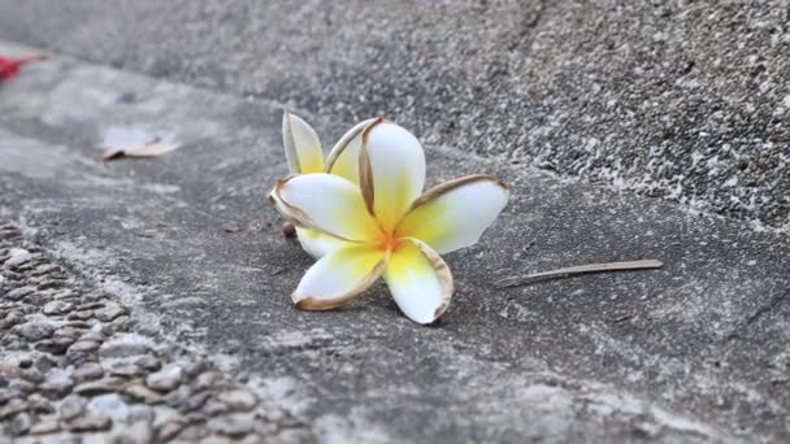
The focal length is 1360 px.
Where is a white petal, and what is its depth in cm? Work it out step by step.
Location: (390, 172)
Edges: (387, 122), (391, 229)
Apparent size = sqrt((391 - 387)**2 + (229 - 122)**2) = 107 px
True size ~ 3.5 cm
Distance = focal length * true size / apparent size = 1360 * 3.5 / 107 = 44.5 cm
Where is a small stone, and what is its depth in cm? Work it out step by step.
Location: (125, 345)
Edges: (99, 349), (150, 343)
Apparent size = sqrt((150 - 99)**2 + (349 - 343)**2) = 51 px
True size ~ 1.6 cm
Distance = focal length * true size / apparent size = 1360 * 1.6 / 51 = 42.7 cm
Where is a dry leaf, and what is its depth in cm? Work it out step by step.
Location: (140, 151)
Edges: (104, 155), (177, 146)
Apparent size = sqrt((177 - 104)**2 + (155 - 146)**2) = 74 px
True size ~ 3.6 cm
Distance = focal length * true size / apparent size = 1360 * 3.6 / 74 = 66.2 cm
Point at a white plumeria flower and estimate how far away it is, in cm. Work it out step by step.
Location: (389, 225)
Edges: (287, 217), (503, 207)
Apparent size = sqrt((503 - 287)**2 + (217 - 207)**2) = 216 px
True size ~ 7.0 cm
Distance = focal length * true size / apparent size = 1360 * 7.0 / 216 = 44.1 cm
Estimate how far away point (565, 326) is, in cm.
44.1
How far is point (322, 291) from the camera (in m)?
0.439
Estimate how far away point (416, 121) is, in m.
0.599
